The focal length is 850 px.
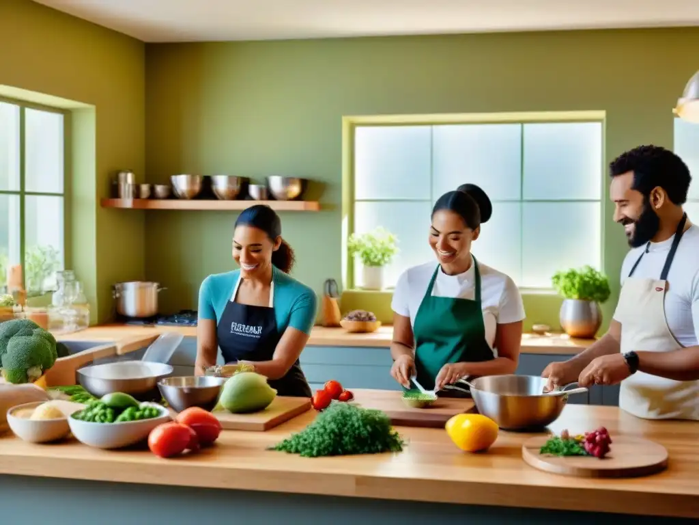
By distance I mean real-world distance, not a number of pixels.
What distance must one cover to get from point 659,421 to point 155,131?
400 centimetres

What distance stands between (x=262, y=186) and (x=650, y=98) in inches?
93.1

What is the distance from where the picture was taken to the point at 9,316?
3785mm

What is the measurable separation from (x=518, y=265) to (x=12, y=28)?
3208 millimetres

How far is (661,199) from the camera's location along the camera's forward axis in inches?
107

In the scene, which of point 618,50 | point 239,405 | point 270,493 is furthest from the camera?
point 618,50

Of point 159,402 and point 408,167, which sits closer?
point 159,402

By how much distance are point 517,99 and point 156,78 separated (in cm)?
234

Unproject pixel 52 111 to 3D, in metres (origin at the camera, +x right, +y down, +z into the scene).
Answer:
(-1.72, -0.87, 4.92)

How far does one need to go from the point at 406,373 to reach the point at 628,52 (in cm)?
303

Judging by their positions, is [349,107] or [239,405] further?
[349,107]

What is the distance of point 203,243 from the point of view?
5.61 metres

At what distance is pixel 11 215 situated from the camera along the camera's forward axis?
468 centimetres

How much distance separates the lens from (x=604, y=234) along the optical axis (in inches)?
200

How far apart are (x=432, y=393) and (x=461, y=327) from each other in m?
0.42

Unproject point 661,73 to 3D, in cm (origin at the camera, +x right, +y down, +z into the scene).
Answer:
(181, -110, 495)

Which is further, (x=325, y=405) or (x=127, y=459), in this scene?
(x=325, y=405)

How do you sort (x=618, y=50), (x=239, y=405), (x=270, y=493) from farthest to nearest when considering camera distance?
(x=618, y=50), (x=239, y=405), (x=270, y=493)

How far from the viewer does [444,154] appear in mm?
5465

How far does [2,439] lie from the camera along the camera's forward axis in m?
2.35

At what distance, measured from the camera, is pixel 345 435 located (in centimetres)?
218

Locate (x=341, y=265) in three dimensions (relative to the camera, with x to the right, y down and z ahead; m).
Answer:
(-0.05, 0.02, 5.39)

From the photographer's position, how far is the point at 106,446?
2207 mm
